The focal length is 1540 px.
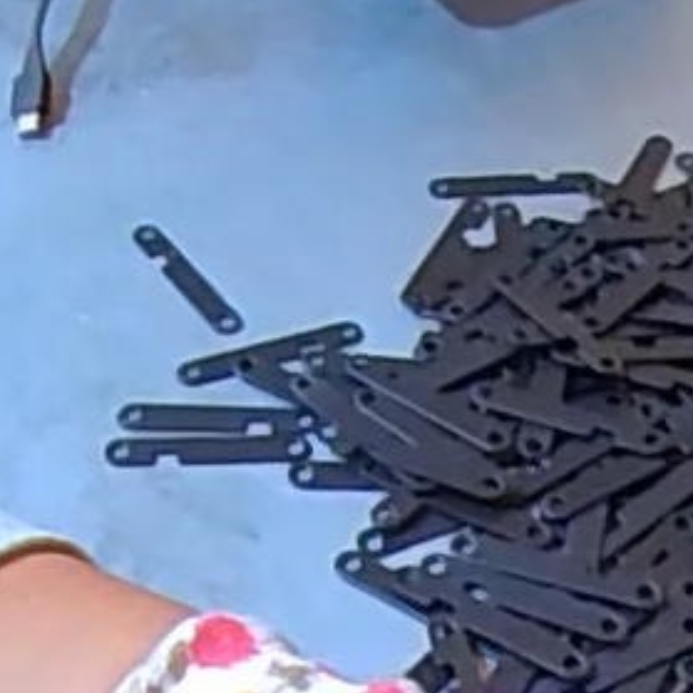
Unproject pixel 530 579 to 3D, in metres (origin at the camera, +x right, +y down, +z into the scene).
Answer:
(0.044, 0.056, 0.370)

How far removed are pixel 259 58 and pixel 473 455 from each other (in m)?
0.195

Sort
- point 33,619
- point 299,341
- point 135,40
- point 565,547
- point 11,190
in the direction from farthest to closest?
point 135,40
point 11,190
point 299,341
point 565,547
point 33,619

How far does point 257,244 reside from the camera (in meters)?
0.458

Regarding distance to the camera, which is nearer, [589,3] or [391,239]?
[391,239]

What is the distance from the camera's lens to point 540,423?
400mm

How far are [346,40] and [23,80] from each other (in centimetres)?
11.3

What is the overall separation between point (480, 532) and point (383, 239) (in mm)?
111

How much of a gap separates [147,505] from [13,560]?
10.3cm

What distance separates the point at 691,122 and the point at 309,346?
15.9 centimetres

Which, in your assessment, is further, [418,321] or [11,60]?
[11,60]

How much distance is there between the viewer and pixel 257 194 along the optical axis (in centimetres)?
47.6

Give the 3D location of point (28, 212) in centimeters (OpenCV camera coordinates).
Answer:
(-9.6, -4.1, 46.8)

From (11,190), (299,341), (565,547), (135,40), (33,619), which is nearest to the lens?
(33,619)

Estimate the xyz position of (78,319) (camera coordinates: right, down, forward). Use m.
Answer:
(-0.075, -0.008, 0.435)

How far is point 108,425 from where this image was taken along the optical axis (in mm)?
407

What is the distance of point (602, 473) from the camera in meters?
0.391

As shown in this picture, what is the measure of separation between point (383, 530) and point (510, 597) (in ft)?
0.119

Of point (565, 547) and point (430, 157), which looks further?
point (430, 157)

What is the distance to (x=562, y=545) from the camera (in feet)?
1.240

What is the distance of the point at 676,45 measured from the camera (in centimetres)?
53.1

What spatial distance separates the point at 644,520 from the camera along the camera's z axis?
0.381 m

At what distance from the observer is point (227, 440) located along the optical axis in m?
0.404
